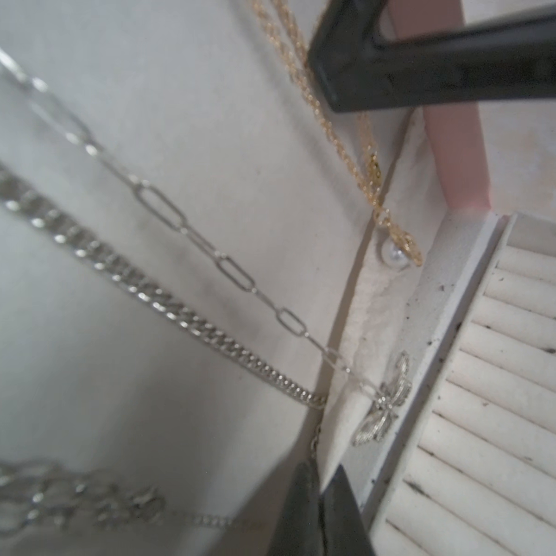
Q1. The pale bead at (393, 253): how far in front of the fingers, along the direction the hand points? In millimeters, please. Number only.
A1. 49

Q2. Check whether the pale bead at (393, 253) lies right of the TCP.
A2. Yes

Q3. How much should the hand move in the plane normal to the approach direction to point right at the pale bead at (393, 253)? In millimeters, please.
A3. right by 32, up by 48

